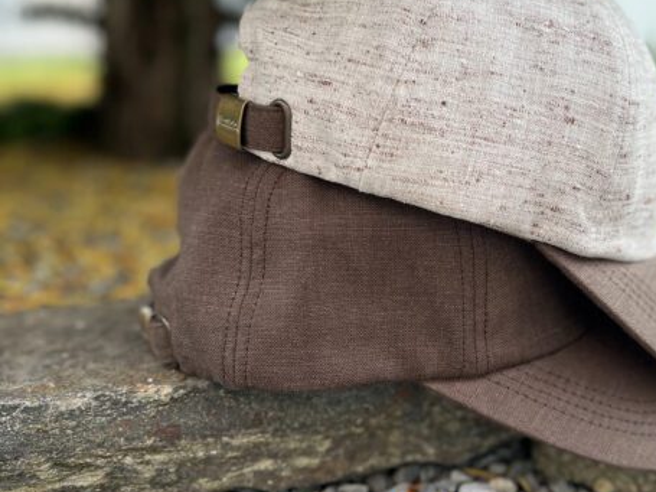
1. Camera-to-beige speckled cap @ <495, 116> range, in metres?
It's 0.572m away.
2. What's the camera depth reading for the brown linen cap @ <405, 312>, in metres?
Depth: 0.587m.
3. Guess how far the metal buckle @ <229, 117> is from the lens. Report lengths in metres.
Roughly 0.607m from the viewpoint.
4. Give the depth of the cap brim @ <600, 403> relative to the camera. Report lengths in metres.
That's 0.609m.
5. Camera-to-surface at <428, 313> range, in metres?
I'd estimate 0.588m.
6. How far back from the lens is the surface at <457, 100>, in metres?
I'd say 0.569m.
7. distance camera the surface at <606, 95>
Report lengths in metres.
0.587m or so.
